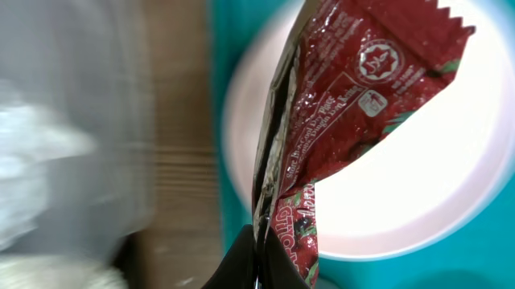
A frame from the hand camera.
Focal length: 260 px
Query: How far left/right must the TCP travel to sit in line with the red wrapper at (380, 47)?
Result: right 3.6 centimeters
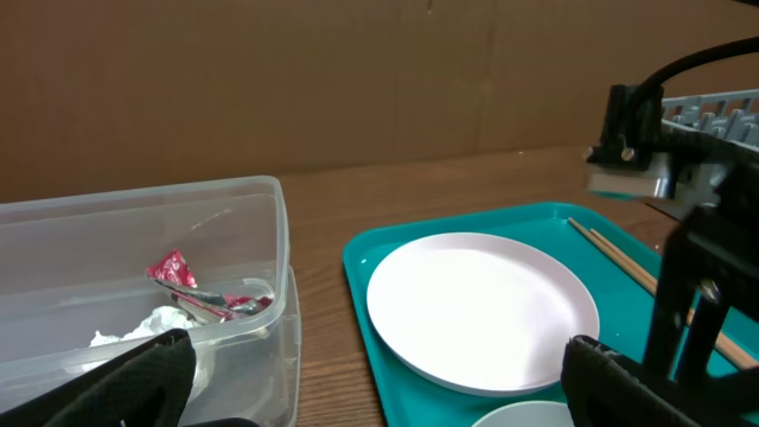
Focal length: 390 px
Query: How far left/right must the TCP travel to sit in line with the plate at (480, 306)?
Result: right 8.8 centimeters
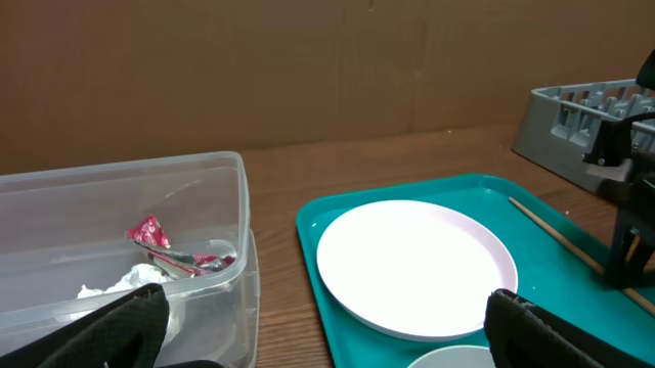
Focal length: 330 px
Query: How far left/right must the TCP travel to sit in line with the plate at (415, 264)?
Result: right 8.8 centimeters
